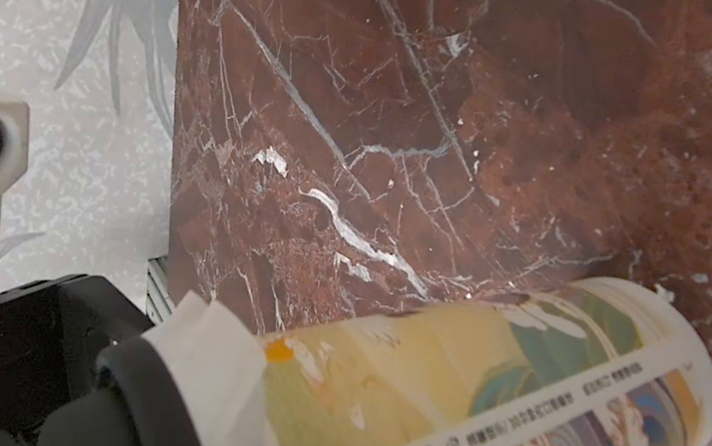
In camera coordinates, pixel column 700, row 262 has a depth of twenty centimetres.
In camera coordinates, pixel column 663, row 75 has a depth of twenty centimetres.
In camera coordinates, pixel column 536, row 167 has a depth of twenty-four centimetres.
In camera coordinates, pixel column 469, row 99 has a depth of twenty-six centimetres.
